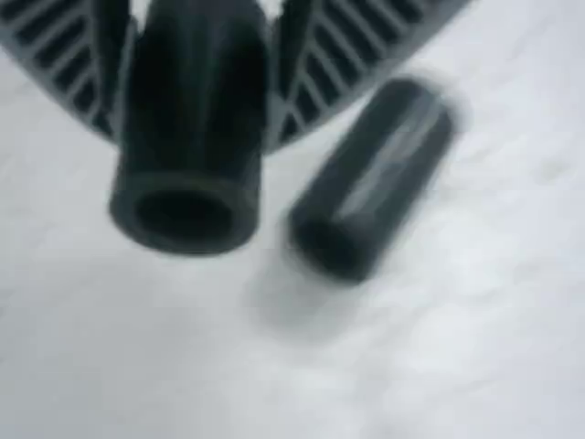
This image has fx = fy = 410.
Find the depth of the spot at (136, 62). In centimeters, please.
approx. 8.2 centimeters

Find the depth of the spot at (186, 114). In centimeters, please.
approx. 7.5 centimeters

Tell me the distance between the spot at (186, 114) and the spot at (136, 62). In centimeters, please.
approx. 1.8 centimeters

